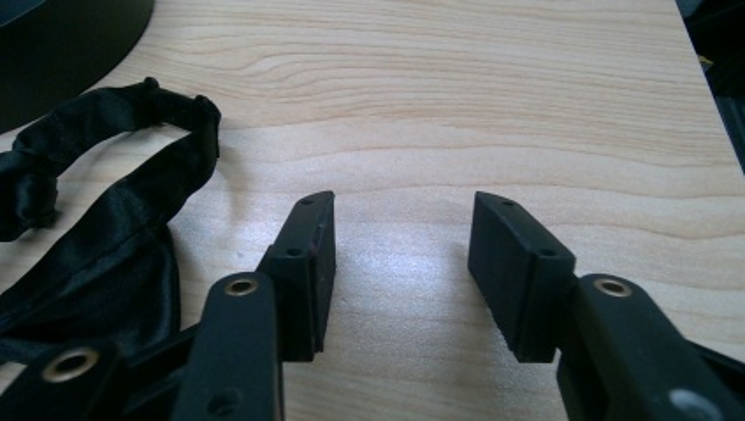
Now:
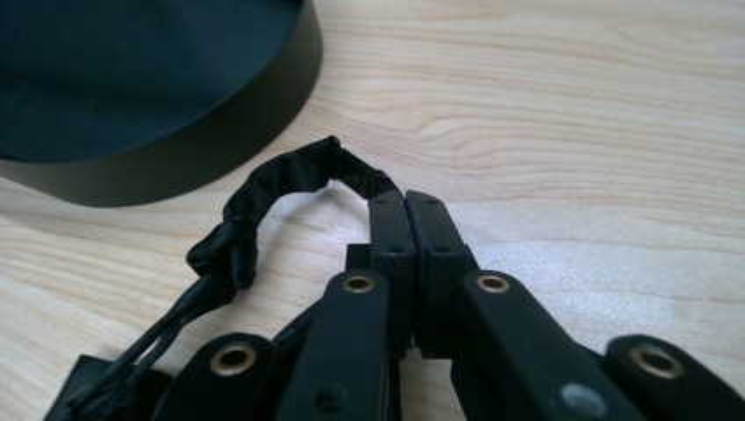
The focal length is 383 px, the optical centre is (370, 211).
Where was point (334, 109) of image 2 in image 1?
[162, 54]
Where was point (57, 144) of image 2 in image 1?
out of view
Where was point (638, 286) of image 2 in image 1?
[436, 180]
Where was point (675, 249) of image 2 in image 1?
[469, 148]
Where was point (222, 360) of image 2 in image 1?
on the gripper
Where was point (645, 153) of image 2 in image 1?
[450, 74]
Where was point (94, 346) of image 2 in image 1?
out of view
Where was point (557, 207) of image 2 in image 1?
[370, 122]
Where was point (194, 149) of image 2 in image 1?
out of view
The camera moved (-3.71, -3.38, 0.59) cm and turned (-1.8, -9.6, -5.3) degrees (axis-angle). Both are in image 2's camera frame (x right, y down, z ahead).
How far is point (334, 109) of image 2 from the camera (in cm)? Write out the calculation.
Match in image 1: (162, 54)
Lens distortion: small
Without the rotation = (162, 54) rotated by (1.8, 9.6, 5.3) degrees = (251, 36)
Disparity in x = 251 - 334 = -83 px
Pixels from centre = 251 - 370 = -119 px
Depth = (focal length × move right - pixels from centre × move ahead) / disparity = (383 × (-3.71) - (-119) × 0.59) / (-83) = (-1420.93 - (-70.21)) / (-83) = -1350.72 / (-83) = 16.3 cm
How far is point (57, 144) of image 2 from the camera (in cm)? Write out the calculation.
Match in image 1: out of view, so can't triangulate
Estimated depth ≈ 16.5 cm
